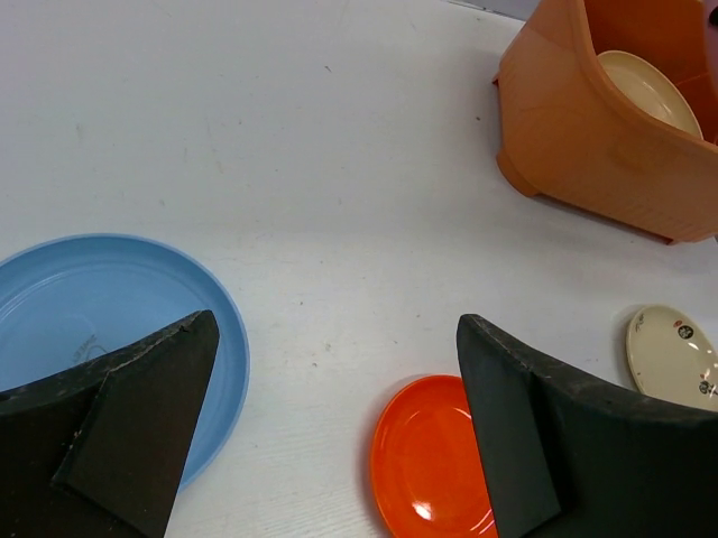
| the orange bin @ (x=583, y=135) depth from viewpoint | 43.6 cm |
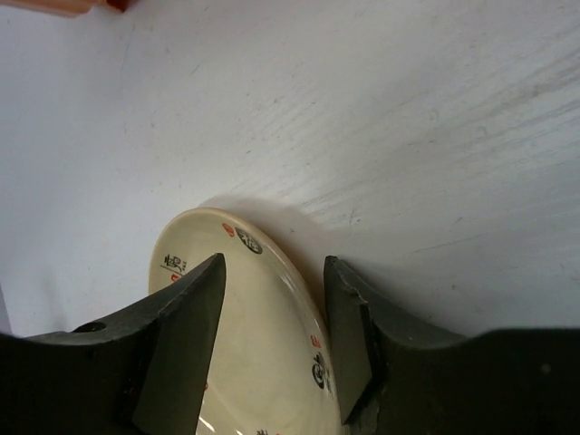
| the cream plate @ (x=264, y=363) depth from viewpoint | 18.7 cm |
